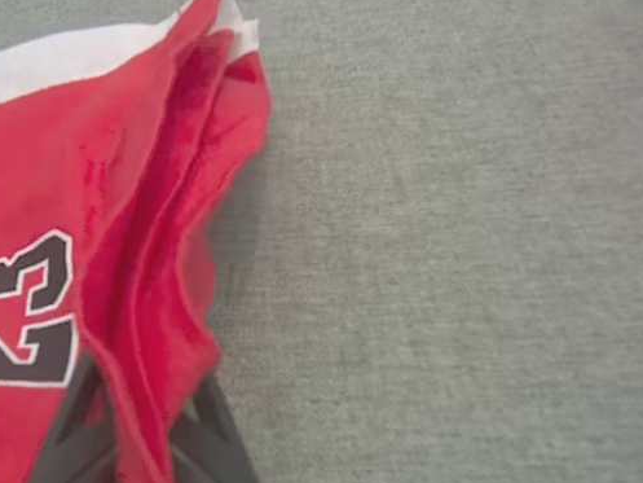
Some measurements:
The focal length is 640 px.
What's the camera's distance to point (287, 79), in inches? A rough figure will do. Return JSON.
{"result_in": 7}
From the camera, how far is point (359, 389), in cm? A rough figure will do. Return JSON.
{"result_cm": 12}
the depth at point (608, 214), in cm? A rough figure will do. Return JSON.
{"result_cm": 15}
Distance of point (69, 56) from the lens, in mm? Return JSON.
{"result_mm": 159}
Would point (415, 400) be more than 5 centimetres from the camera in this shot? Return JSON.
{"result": true}
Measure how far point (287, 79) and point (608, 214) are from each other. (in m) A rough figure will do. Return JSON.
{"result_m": 0.08}
